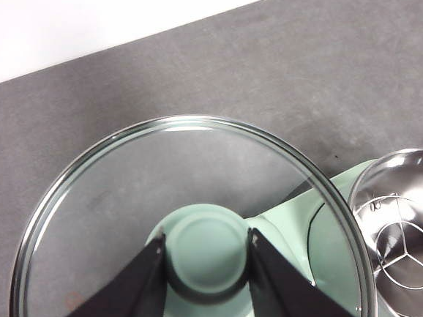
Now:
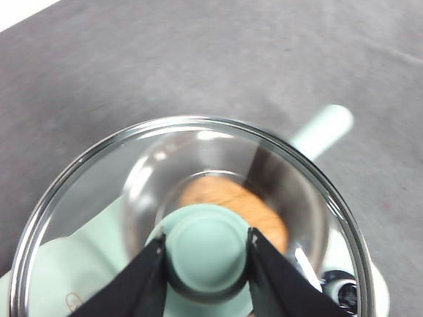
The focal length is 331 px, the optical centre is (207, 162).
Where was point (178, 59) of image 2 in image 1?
[344, 82]
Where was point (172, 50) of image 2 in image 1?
[339, 72]
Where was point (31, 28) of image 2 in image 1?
[216, 24]
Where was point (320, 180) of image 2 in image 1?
moved
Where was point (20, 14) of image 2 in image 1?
[211, 10]
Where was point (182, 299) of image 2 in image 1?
moved
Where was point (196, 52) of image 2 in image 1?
[362, 79]
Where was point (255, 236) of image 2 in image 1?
on the gripper
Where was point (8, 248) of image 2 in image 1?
hidden
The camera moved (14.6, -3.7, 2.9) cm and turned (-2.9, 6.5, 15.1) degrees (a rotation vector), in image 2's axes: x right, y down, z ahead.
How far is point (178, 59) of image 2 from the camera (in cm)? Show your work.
Match in image 1: (344, 82)
Lens distortion: small
Without the rotation = (344, 82) rotated by (2.9, -6.5, -15.1) degrees = (277, 40)
Disparity in x = 277 - 178 = 99 px
Pixels from centre = 277 - 207 = 70 px
Depth = (focal length * move right - pixels from centre * move ahead) / disparity = (331 * 14.6 - 70 * 2.9) / 99 = (4832.6 - 203) / 99 = 4629.6 / 99 = 46.8 cm
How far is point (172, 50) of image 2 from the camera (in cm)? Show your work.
Match in image 1: (339, 72)
Lens distortion: small
Without the rotation = (339, 72) rotated by (2.9, -6.5, -15.1) degrees = (270, 31)
Disparity in x = 270 - 172 = 98 px
Pixels from centre = 270 - 207 = 63 px
Depth = (focal length * move right - pixels from centre * move ahead) / disparity = (331 * 14.6 - 63 * 2.9) / 98 = (4832.6 - 182.7) / 98 = 4649.9 / 98 = 47.4 cm
